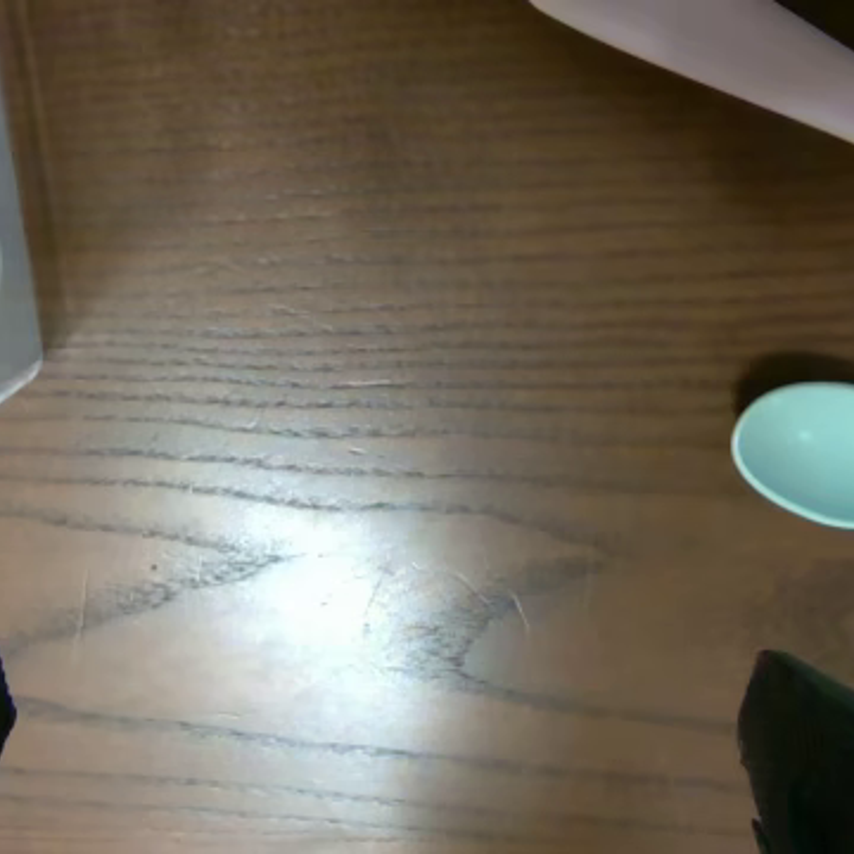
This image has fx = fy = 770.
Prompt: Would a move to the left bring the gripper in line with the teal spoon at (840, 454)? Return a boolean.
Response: False

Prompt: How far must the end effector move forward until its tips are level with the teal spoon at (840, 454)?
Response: ~3.4 inches

